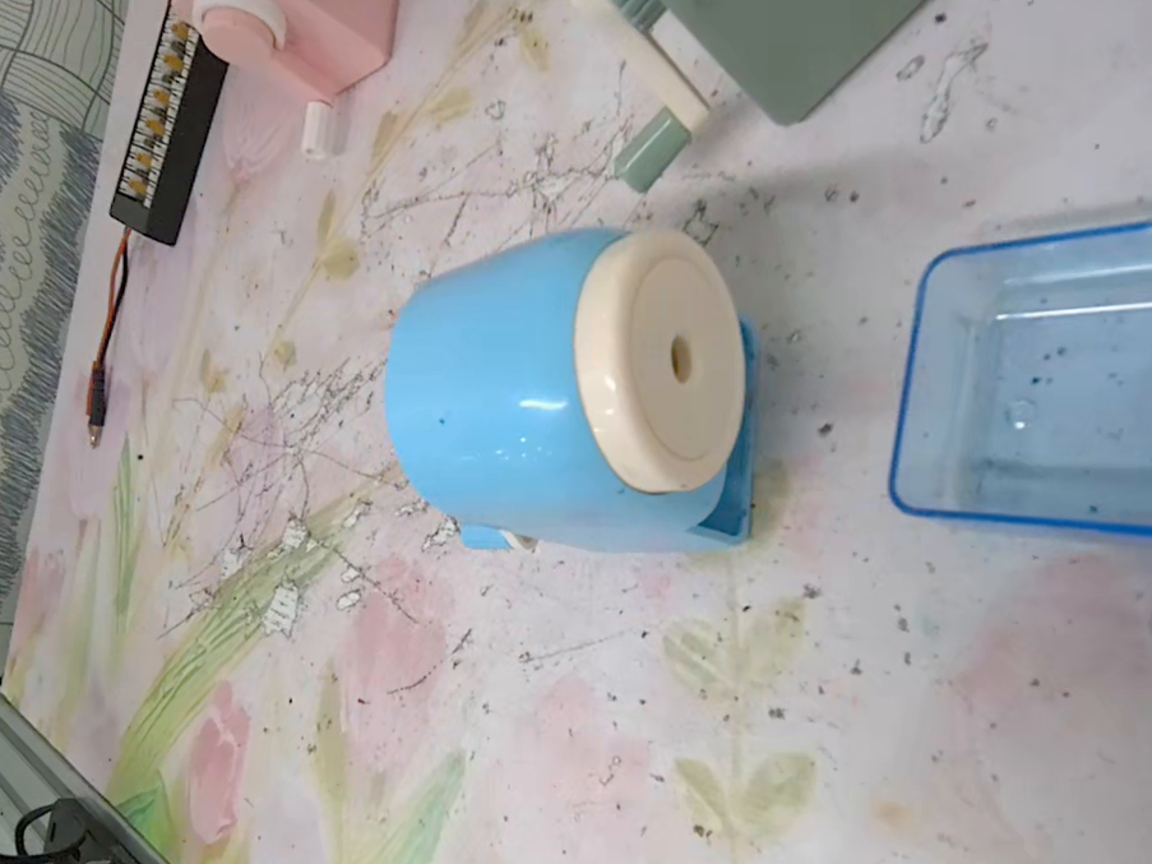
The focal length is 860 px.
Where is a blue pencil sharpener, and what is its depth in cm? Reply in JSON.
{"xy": [569, 357], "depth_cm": 16.1}
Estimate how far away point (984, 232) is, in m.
0.192
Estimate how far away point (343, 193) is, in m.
0.381
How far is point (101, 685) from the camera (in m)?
0.493
